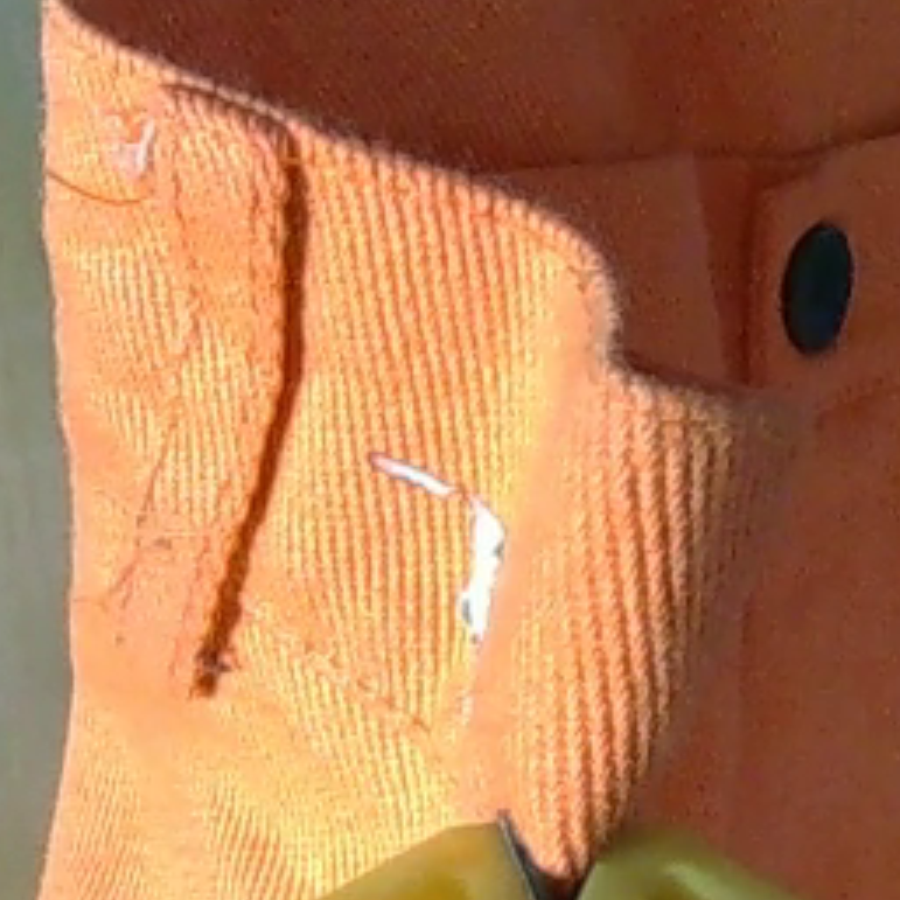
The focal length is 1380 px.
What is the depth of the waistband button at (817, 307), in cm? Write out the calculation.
Physical size ≈ 2.0 cm
Endpoints: (817, 225), (817, 355)
Size in the image = 355 - 225 = 130 px
Depth = focal length * physical size / size in the image = 1380 * 2.0 / 130 = 21.2 cm
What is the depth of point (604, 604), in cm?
8.9
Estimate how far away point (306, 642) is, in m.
0.13
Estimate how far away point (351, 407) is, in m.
0.12
